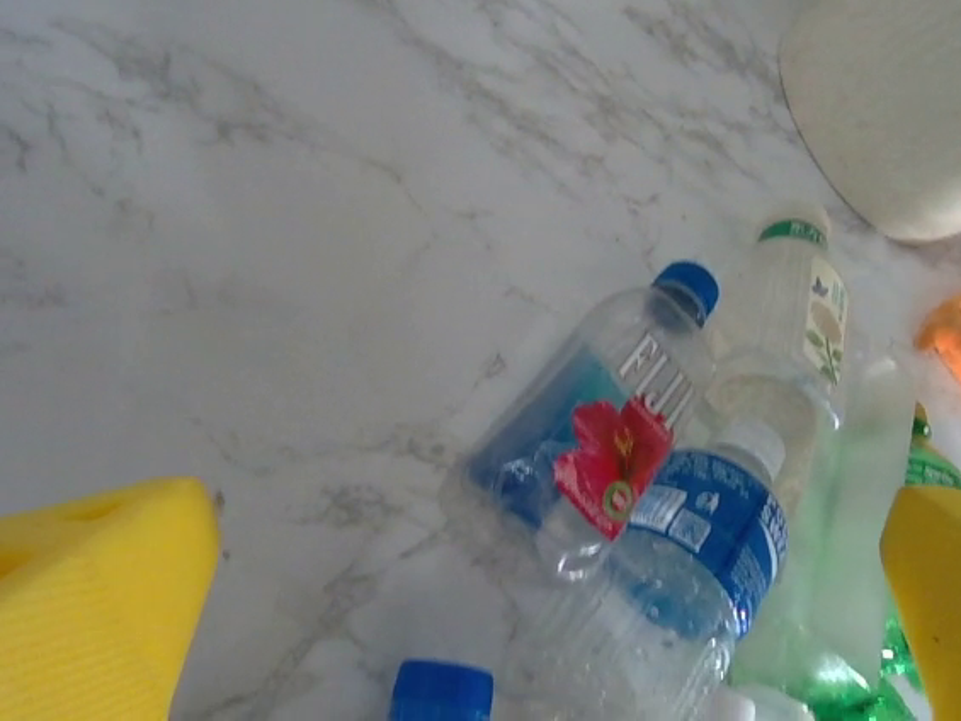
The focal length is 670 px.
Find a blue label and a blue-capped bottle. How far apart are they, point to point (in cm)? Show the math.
Blue label: pixel (705, 504), depth ≈ 24.5 cm
Blue-capped bottle: pixel (572, 456), depth ≈ 22.4 cm
Gap across the image ≈ 5.4 cm
Depth gap = 24.5 − 22.4 = 2.1 cm
Distance = √(gap across the image² + depth gap²) = √(5.4² + 2.1²) = 5.8 cm
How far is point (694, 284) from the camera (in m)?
0.31
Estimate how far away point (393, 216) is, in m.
0.28
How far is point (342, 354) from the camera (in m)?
0.25
